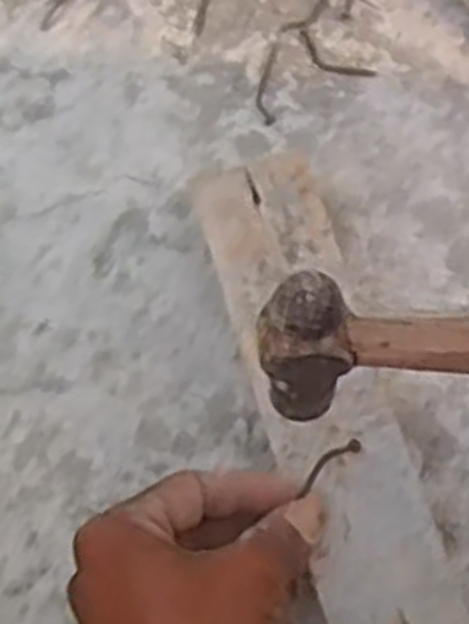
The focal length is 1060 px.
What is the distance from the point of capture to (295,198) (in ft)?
1.553

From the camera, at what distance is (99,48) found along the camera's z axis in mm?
563

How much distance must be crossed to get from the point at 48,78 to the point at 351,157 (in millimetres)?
162

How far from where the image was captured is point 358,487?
42.4 cm

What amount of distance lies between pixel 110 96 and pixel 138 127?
0.97 inches

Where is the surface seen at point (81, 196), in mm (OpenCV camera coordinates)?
(-73, -56, 532)

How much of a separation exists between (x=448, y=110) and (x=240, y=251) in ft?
0.471

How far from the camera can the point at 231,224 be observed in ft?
1.558

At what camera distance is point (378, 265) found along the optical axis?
1.627ft

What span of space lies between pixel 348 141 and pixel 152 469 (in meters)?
0.187

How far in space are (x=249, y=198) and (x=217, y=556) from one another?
0.581ft

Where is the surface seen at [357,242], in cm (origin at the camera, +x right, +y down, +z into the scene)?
(5.8, -3.3, 50.2)

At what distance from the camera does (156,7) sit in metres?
0.568

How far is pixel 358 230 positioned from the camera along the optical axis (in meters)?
0.506

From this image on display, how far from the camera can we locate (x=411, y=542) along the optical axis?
416mm

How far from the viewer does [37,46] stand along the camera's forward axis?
572 mm

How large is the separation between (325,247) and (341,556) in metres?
0.134

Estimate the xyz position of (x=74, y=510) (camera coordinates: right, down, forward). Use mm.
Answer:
(-70, 89, 480)
